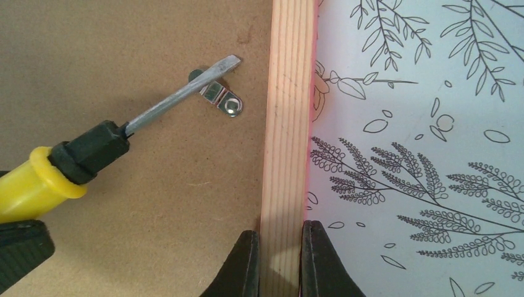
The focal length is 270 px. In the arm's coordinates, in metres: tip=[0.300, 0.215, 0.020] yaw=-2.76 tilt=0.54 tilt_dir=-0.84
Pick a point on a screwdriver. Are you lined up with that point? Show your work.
Screwdriver: at (48, 180)
Going straight down, the gripper lands at: (268, 245)
Offset right in the picture ≈ -0.056 m
Offset up in the picture ≈ 0.025 m
Picture right, in the arm's axes = (cos(yaw), sin(yaw)) = (cos(-2.76), sin(-2.76)) = (-0.928, -0.372)
Picture up, in the arm's axes = (-sin(yaw), cos(yaw)) = (0.372, -0.928)
Move = offset right × picture right + offset up × picture up = -0.056 × (-0.928, -0.372) + 0.025 × (0.372, -0.928) = (0.061, -0.002) m
Target = tip + move = (0.300, 0.215) + (0.061, -0.002) = (0.361, 0.213) m
Distance to move = √(0.061² + (-0.002)²) = 0.061 m
Lined up (within 0.02 m)? 0.061 ≥ 0.02, so no
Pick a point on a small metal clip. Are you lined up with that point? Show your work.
Small metal clip: at (220, 97)
Going straight down, the gripper lands at: (268, 245)
Offset right in the picture ≈ -0.016 m
Offset up in the picture ≈ 0.054 m
Picture right, in the arm's axes = (cos(yaw), sin(yaw)) = (cos(-2.76), sin(-2.76)) = (-0.928, -0.372)
Picture up, in the arm's axes = (-sin(yaw), cos(yaw)) = (0.372, -0.928)
Move = offset right × picture right + offset up × picture up = -0.016 × (-0.928, -0.372) + 0.054 × (0.372, -0.928) = (0.035, -0.044) m
Target = tip + move = (0.300, 0.215) + (0.035, -0.044) = (0.335, 0.171) m
Distance to move = √(0.035² + (-0.044)²) = 0.056 m
Lined up (within 0.02 m)? 0.056 ≥ 0.02, so no
